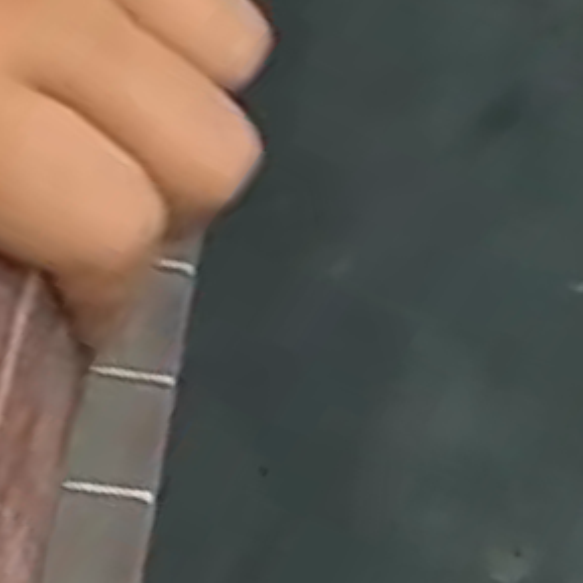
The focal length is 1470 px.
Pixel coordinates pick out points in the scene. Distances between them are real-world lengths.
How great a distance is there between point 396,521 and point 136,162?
109 millimetres

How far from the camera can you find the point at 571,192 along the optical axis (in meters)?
0.35

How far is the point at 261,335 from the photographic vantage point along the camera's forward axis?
1.070 feet

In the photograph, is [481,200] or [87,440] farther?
[481,200]

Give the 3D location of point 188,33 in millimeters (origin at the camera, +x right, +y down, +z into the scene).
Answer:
(-17, -44, 248)

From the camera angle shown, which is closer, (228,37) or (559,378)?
(228,37)

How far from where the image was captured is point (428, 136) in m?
0.36

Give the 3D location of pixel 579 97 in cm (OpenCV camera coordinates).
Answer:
(7.3, -4.9, 36.6)

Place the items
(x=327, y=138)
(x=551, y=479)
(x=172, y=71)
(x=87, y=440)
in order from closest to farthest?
(x=172, y=71) → (x=87, y=440) → (x=551, y=479) → (x=327, y=138)

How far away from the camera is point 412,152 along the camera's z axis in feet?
1.17

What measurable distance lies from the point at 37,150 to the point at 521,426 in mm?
133

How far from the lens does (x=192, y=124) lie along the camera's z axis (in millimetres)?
241

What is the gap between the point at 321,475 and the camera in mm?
312

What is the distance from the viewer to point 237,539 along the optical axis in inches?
11.98

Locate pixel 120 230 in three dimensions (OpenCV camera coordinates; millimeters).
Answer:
(-27, -10, 233)

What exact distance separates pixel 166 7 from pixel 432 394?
115 millimetres

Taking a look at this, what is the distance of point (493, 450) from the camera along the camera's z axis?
314mm

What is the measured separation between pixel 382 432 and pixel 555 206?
75mm

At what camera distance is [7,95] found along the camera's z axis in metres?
0.23

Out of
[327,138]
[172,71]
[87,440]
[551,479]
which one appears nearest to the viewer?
[172,71]

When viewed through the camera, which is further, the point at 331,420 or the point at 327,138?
the point at 327,138

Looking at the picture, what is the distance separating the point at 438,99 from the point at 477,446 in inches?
3.72

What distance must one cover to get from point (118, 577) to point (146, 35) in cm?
9.6
